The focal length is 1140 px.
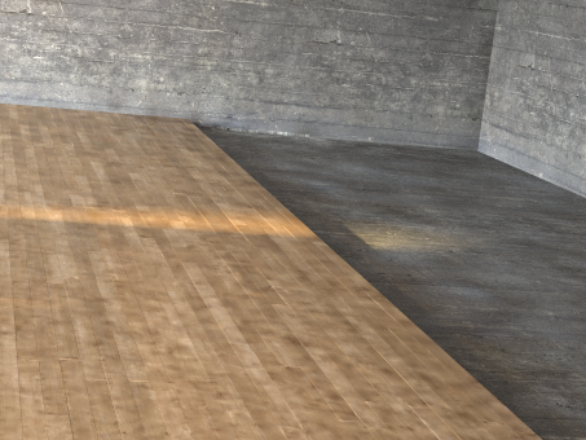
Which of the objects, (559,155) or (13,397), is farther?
(559,155)

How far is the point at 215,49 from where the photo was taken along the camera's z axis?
10777 mm

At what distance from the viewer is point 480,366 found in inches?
201

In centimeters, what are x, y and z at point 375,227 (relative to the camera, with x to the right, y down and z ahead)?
(53, 4, 758)

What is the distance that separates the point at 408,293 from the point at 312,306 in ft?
2.97

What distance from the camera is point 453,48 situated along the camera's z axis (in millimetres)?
11399

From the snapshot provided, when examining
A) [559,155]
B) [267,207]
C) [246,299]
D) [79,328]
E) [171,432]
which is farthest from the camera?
[559,155]

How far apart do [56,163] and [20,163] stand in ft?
0.90

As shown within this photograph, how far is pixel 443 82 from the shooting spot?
1146cm

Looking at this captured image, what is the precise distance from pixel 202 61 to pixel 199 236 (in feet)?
15.4

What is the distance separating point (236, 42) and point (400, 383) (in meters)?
6.76

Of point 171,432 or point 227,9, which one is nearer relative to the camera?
point 171,432

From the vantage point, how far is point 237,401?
410 cm

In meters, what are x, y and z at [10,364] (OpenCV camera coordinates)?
(-1.02, 0.52, 4.13)

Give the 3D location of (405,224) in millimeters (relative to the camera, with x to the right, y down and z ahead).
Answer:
(742, 22, 7785)

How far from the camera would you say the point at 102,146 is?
8.77 m

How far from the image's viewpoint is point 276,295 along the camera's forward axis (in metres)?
5.45

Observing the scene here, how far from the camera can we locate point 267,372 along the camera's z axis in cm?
443

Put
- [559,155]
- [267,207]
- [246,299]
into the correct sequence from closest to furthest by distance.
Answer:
1. [246,299]
2. [267,207]
3. [559,155]

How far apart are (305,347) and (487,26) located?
7.33 meters

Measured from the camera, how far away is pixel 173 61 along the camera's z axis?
10.7 metres

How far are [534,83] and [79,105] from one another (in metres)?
4.20

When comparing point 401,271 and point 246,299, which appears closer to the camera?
point 246,299
